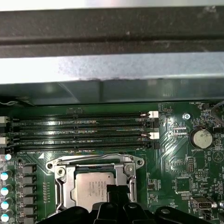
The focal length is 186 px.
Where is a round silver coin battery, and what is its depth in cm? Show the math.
Location: (201, 137)
Edges: (193, 130), (209, 146)
Apparent span = √((209 - 193)² + (146 - 130)²) = 23 px
Real span ≈ 2.3 cm
Depth = focal length × real span / apparent span = 186 × 2.3 / 23 = 18.6 cm
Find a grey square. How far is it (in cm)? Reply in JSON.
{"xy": [90, 184], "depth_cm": 18.5}
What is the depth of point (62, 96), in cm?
15.9
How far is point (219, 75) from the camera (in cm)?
4.8
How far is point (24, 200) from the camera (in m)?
0.19
